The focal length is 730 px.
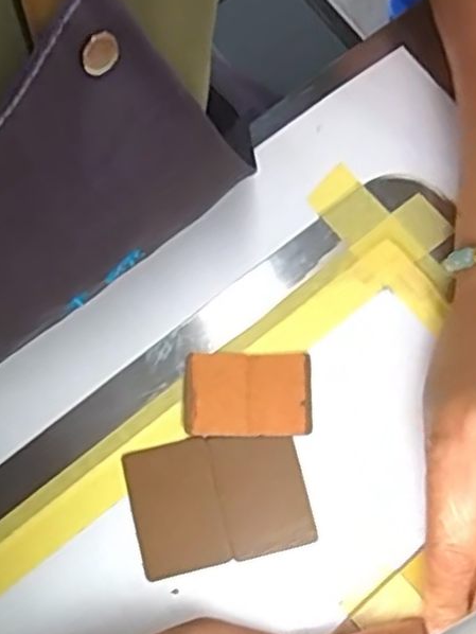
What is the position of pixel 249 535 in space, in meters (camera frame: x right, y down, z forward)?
(0.005, 0.088, 0.286)

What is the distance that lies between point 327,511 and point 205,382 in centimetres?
7.2

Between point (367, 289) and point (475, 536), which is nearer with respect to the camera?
point (475, 536)

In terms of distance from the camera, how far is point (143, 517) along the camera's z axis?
0.288 m

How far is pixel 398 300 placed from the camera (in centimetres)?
31.6

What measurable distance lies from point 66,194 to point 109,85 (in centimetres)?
3.4

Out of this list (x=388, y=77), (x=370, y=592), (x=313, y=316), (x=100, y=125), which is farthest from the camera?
(x=388, y=77)

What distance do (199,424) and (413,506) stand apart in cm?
9.3

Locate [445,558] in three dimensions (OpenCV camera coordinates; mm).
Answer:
(67, 78, 228)

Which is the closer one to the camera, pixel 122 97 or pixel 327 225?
pixel 122 97

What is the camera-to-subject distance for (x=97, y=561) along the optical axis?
0.978 feet

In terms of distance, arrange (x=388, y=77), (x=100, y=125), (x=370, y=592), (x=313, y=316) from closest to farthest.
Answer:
(x=100, y=125) → (x=370, y=592) → (x=313, y=316) → (x=388, y=77)

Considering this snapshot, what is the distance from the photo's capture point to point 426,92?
0.350 m

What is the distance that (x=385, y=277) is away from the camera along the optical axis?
31.9 cm

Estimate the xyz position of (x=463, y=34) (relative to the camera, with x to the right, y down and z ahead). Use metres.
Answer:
(0.094, -0.116, 0.318)

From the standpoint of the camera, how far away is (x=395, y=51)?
360mm

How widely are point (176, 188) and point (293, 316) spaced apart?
0.280 feet

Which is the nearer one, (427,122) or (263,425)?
(263,425)

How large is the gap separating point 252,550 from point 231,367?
0.248ft

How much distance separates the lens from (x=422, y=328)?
0.311 m

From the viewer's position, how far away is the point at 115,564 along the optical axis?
29.8 cm

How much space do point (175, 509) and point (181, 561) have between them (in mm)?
21

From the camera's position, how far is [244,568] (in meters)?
0.282
